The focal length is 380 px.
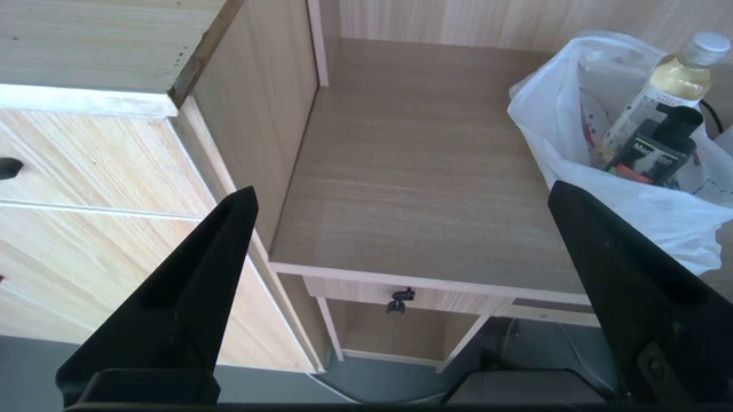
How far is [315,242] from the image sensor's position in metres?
0.46

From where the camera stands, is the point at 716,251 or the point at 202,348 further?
the point at 716,251

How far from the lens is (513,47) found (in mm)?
671

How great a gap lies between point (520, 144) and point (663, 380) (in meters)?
0.52

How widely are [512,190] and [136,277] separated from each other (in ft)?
1.68

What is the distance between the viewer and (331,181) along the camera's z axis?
51.1 cm

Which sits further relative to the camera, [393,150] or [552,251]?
[393,150]

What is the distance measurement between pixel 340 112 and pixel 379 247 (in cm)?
24.2

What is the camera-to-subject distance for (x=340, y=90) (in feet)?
2.01

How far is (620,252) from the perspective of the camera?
93 mm

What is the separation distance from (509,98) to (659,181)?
24.4 cm

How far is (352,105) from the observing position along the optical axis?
23.42 inches

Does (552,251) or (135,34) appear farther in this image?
(552,251)

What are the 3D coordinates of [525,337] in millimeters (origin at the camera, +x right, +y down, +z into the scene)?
(461, 351, 1073)

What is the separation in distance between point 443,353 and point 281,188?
679 mm

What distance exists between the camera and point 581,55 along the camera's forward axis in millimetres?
521

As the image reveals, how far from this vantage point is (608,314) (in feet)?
0.32

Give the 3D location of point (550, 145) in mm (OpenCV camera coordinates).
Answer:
(221, -80, 445)

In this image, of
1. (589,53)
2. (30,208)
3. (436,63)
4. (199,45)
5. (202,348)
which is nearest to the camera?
(202,348)

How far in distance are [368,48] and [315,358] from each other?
2.227 feet

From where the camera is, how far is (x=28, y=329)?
930 millimetres

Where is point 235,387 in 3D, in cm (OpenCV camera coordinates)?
(-34.3, 46.8, 101.9)

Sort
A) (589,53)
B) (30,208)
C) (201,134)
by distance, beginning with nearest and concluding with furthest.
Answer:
1. (201,134)
2. (30,208)
3. (589,53)
